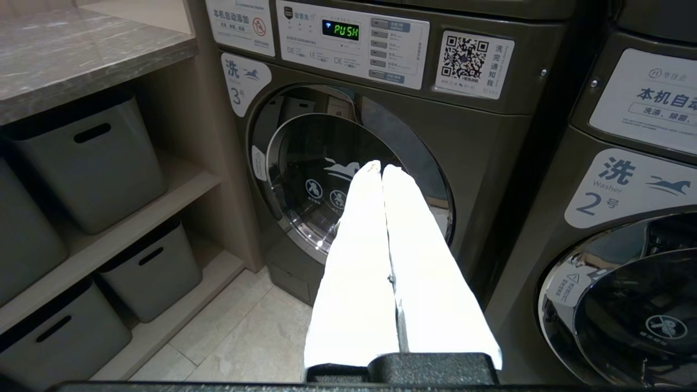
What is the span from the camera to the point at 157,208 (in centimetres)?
101.0

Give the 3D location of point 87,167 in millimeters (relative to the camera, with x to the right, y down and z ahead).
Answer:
(-601, -65, 822)

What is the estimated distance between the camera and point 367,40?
1.881 ft

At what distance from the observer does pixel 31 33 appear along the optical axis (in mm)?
822

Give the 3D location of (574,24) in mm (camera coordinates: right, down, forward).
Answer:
(299, -227, 469)

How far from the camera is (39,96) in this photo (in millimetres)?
605

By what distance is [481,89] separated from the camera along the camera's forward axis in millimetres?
540

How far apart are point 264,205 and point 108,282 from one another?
0.492 m

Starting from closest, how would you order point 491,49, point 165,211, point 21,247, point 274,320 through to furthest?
1. point 491,49
2. point 21,247
3. point 165,211
4. point 274,320

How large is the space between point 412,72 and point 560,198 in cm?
31.3

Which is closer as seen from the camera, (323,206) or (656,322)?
(656,322)

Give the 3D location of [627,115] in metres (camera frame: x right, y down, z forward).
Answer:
(0.359, -0.104, 0.455)

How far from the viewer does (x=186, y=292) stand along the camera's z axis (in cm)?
126.4

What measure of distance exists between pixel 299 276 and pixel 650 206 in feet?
3.076

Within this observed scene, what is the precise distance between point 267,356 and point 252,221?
0.441 metres

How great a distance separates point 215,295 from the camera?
132.4cm

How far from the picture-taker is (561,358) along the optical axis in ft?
2.478

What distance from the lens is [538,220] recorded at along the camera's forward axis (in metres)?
0.628

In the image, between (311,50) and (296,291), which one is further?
(296,291)

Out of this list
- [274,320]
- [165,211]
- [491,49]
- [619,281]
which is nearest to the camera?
[491,49]

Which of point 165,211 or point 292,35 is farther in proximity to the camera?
point 165,211

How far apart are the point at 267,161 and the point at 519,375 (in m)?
0.831

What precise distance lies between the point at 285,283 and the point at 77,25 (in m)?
0.947
